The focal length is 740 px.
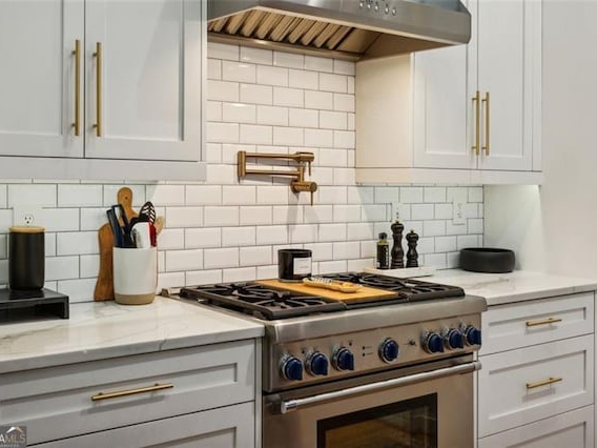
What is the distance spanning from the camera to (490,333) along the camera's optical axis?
2.77m

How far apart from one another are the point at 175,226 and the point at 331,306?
29.3 inches

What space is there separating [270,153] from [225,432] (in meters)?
1.25

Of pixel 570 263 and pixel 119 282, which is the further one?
pixel 570 263

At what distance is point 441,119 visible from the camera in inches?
122

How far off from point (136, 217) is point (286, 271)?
603 millimetres

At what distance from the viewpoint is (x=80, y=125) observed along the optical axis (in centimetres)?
215

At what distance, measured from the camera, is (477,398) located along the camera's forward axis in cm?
272

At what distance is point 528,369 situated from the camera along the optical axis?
9.57 feet

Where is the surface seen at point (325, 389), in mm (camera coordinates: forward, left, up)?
(2221, -81, -500)

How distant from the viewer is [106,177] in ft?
7.24

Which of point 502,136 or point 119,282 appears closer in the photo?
point 119,282

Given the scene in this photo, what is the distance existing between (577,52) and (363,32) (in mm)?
1026

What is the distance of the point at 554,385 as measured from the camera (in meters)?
3.03

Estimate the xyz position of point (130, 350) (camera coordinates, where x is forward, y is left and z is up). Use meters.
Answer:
(1.88, 0.43, -0.32)

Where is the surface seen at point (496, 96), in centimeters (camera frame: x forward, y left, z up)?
(328, -88, 57)

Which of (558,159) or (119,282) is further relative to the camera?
(558,159)

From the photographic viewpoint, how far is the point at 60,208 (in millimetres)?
2481

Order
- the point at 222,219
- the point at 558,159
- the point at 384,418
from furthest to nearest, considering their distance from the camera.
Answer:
the point at 558,159, the point at 222,219, the point at 384,418

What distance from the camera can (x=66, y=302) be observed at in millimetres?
2228

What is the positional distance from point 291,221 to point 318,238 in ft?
0.53

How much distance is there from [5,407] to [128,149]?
0.86 m

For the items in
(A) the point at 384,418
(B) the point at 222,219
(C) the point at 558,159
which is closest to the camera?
(A) the point at 384,418
